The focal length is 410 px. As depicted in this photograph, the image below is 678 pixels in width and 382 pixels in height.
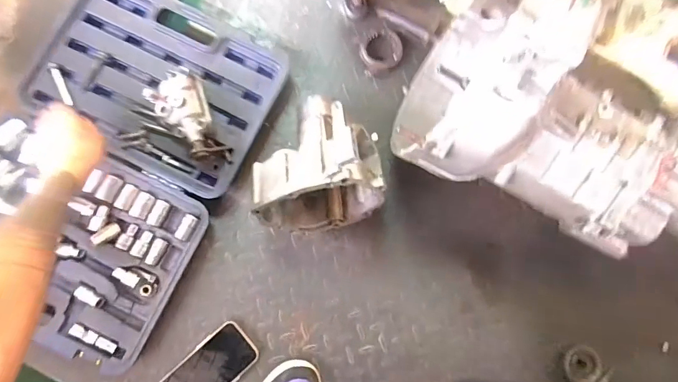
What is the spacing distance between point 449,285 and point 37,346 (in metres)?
0.616

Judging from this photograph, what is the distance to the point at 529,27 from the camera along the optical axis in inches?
16.75

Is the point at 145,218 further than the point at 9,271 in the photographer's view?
Yes

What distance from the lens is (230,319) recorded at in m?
0.640

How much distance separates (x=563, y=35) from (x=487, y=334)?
44.8 centimetres

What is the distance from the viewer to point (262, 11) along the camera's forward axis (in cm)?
71.0

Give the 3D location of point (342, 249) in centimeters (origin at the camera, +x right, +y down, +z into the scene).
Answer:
(0.5, 9.4, 67.0)

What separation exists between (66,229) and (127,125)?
190 millimetres

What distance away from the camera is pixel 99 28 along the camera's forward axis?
655 mm

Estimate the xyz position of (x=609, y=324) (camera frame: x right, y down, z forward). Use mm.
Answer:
(425, 209, 685)

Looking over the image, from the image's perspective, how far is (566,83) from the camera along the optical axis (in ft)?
1.769

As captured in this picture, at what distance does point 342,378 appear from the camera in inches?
25.48

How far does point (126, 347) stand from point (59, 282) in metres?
0.138

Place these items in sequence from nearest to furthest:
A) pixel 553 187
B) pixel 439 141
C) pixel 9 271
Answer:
pixel 9 271 → pixel 439 141 → pixel 553 187

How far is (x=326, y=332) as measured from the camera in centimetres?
65.3

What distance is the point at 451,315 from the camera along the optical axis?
0.663m

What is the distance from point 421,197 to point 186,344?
439mm

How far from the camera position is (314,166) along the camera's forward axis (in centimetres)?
55.3

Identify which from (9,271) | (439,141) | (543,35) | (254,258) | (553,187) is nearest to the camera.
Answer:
(9,271)

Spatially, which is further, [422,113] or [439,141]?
[422,113]

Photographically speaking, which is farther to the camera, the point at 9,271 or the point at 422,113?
the point at 422,113

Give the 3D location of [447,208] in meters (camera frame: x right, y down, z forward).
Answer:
(0.178, 0.028, 0.690)

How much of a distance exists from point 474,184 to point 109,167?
1.924 ft
